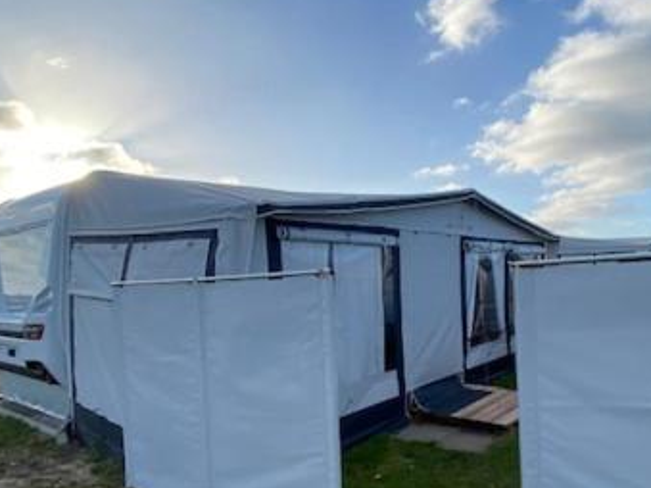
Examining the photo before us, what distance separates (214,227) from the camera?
197 inches

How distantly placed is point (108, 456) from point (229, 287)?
3045 mm

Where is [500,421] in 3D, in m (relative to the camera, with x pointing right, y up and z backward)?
(1.90, -1.92, -5.43)

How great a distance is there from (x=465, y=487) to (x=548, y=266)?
2350 mm

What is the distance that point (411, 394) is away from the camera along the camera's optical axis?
616 centimetres

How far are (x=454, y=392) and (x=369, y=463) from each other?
238 centimetres

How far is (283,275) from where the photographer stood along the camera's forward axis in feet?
10.4

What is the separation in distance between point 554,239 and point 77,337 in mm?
8237

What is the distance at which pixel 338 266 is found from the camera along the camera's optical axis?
554 cm

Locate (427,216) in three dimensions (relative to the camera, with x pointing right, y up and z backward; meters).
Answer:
(1.32, 0.33, -6.76)

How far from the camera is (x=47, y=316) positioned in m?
5.98

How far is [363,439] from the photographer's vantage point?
5.46m

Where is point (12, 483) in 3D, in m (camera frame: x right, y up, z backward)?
(-2.77, -2.18, -5.06)

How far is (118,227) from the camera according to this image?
5806 millimetres

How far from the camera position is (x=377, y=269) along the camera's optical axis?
233 inches

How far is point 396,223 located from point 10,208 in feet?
15.8

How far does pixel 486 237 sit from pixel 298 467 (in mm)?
5757

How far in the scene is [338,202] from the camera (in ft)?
17.8

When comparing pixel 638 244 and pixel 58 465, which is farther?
pixel 638 244
